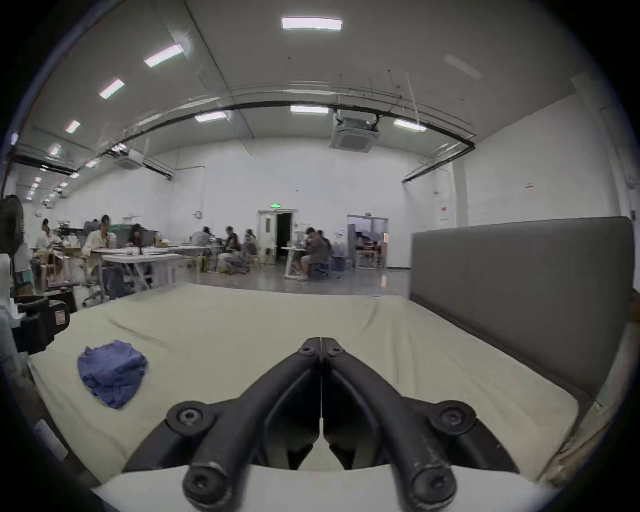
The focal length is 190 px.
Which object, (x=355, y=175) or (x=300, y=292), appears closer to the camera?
(x=300, y=292)

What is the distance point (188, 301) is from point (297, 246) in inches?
149.67

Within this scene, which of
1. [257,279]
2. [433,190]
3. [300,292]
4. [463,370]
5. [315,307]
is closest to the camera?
[463,370]

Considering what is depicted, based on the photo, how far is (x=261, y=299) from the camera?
46.94 inches

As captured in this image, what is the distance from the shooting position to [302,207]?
7.15 meters

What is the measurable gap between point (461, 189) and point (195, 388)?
8939mm

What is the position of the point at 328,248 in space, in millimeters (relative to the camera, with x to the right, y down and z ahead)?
(218, -204, 4995)

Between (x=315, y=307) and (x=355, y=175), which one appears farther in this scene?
(x=355, y=175)

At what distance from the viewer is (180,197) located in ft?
22.04

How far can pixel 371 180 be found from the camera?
7.20m

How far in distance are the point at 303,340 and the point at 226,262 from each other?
4.53 metres

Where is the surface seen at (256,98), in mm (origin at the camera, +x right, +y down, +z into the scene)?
(-1924, -4761, 4203)

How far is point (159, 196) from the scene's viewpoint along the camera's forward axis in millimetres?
6607

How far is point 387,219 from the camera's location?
24.033 feet

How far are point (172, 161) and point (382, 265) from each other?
1085.8cm

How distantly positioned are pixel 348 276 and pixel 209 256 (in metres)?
4.13

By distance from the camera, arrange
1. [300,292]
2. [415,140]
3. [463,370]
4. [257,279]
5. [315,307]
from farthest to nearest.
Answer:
[415,140] > [257,279] > [300,292] > [315,307] > [463,370]

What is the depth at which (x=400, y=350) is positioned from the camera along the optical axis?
611 mm

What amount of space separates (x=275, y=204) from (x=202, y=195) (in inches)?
131.23

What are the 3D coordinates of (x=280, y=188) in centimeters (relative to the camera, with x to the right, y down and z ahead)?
(-156.3, -264.9, 705.1)

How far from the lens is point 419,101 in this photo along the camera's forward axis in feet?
12.12

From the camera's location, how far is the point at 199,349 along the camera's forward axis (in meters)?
0.52

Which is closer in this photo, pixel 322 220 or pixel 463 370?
pixel 463 370
